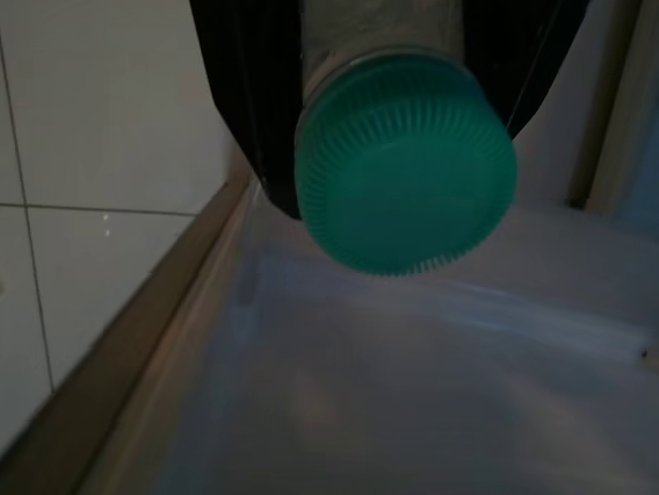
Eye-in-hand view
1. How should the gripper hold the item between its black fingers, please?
Firmly by the sides, without crushing it.
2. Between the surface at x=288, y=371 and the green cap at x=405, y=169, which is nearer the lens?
the green cap at x=405, y=169
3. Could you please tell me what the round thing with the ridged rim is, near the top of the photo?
It is a green plastic cap on the end of a container.
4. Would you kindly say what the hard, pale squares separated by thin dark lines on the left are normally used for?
Covering a floor or wall.
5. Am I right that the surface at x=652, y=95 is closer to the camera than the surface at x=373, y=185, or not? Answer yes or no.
no
